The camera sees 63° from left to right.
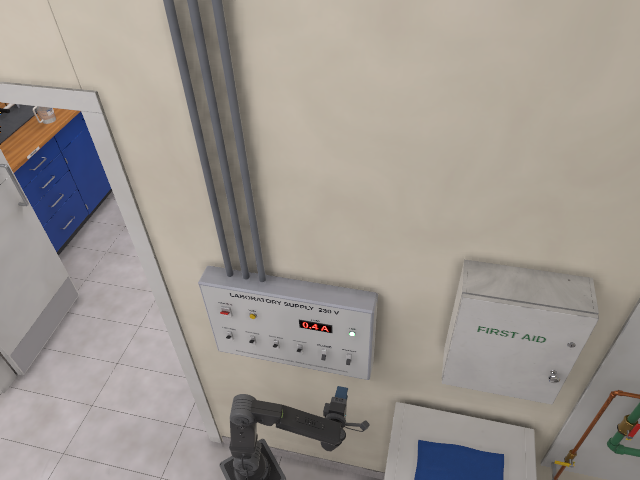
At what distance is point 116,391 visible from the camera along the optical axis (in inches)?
126.65

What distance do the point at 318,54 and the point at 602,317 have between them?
3.791 ft

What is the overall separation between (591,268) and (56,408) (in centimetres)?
302.2

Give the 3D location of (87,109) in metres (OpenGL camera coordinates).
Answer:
(-0.667, 0.374, -1.507)

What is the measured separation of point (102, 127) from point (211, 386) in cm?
144.1

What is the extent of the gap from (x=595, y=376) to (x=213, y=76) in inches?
61.08

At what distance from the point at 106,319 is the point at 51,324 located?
1.119ft

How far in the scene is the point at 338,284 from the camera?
70.53 inches

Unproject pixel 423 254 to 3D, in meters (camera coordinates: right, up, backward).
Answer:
(0.315, -0.044, -1.600)

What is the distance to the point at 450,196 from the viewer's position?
1428 mm

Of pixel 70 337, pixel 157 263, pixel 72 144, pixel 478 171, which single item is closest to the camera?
pixel 478 171

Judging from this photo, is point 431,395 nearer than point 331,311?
No

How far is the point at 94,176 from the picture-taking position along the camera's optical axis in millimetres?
4256

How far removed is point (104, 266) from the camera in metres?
3.99

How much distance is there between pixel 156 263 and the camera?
1937mm

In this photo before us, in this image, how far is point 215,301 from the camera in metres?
1.88

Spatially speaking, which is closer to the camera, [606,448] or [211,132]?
[211,132]

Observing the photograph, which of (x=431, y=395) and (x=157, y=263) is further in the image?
(x=431, y=395)

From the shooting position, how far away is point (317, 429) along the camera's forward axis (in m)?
1.64

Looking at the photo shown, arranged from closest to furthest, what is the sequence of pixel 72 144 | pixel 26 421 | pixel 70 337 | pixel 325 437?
pixel 325 437 → pixel 26 421 → pixel 70 337 → pixel 72 144

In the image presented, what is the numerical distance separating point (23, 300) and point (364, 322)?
2.46m

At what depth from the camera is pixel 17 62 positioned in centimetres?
146.6

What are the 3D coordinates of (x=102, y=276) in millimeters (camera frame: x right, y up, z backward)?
(-1620, -272, -3915)
